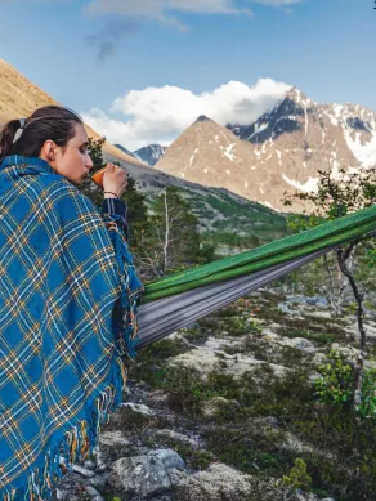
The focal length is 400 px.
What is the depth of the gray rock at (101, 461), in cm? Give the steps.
Endpoints: (99, 448), (101, 471)
Real size: about 29.5 cm
Apparent size = sqrt((101 - 99)^2 + (471 - 448)^2) = 23 px
Depth = focal length * real size / apparent size = 400 * 29.5 / 23 = 513.0 cm
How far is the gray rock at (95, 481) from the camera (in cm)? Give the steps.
Endpoints: (86, 482), (108, 482)
Real size: about 26.0 cm
Apparent size = 108 - 86 = 22 px
Depth = focal length * real size / apparent size = 400 * 26.0 / 22 = 472.7 cm
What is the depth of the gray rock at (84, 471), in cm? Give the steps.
Endpoints: (72, 465), (93, 476)
Real size: about 29.7 cm
Apparent size = sqrt((93 - 72)^2 + (476 - 465)^2) = 24 px
Depth = focal length * real size / apparent size = 400 * 29.7 / 24 = 495.0 cm
